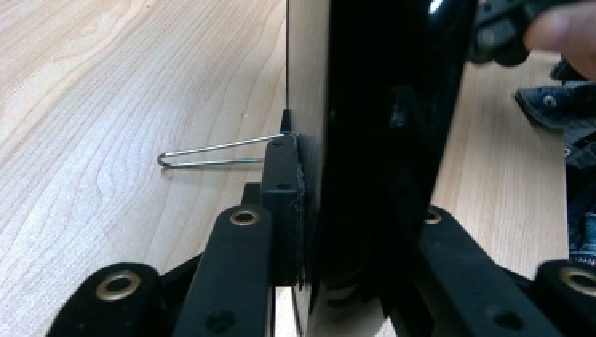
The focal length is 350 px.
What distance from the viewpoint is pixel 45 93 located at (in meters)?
0.200

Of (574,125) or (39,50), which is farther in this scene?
(574,125)

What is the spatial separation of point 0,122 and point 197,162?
108mm

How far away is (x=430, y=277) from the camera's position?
0.208ft

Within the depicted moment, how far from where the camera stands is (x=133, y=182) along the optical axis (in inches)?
7.36

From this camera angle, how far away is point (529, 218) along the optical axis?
0.239 m

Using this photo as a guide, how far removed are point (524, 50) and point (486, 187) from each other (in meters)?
0.105

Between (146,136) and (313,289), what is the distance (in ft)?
0.550

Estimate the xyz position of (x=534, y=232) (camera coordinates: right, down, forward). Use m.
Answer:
(0.159, 0.043, 0.234)

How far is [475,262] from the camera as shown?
0.066 meters

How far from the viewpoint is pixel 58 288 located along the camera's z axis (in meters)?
0.156

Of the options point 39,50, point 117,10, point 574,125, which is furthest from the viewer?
point 574,125

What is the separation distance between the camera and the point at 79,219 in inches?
6.76

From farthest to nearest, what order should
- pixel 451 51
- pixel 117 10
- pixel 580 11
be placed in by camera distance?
1. pixel 117 10
2. pixel 580 11
3. pixel 451 51

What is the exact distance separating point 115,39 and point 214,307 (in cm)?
23.4

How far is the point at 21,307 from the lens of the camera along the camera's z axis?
0.149 meters

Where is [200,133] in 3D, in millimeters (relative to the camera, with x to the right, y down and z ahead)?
(-60, -22, 211)

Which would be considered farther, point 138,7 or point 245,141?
point 138,7

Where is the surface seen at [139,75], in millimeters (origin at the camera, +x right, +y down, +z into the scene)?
(-102, -60, 220)

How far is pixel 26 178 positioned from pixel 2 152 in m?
0.021

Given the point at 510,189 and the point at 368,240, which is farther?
the point at 510,189

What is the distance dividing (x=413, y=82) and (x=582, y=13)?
15.9 centimetres

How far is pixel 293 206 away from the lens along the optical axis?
8.6 cm
